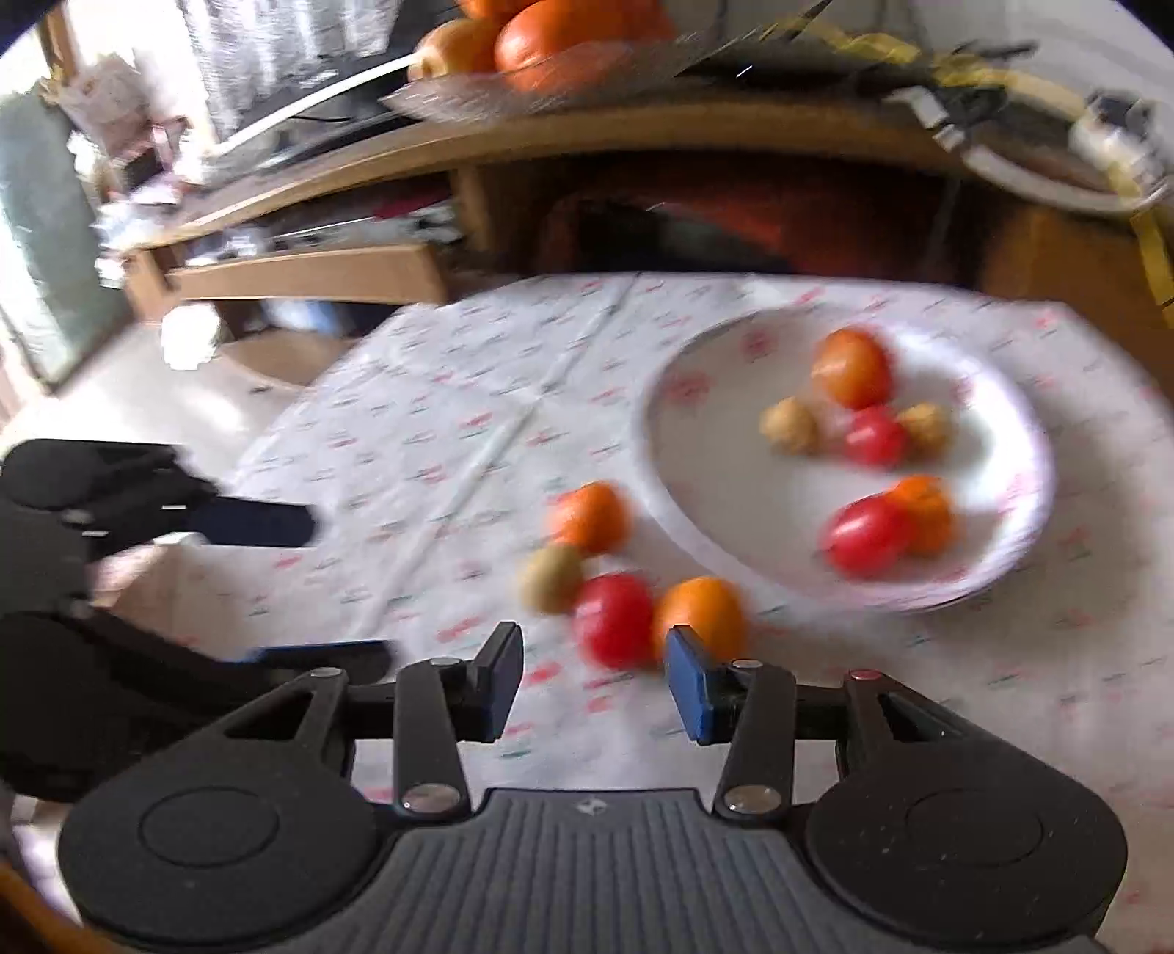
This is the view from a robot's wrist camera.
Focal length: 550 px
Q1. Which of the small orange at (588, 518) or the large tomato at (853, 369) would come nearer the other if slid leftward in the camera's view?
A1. the large tomato

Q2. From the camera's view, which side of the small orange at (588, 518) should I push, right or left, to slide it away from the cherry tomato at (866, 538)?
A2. right

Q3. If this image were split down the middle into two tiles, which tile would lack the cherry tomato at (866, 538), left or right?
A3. left

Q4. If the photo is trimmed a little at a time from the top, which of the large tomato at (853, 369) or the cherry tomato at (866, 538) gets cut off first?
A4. the large tomato

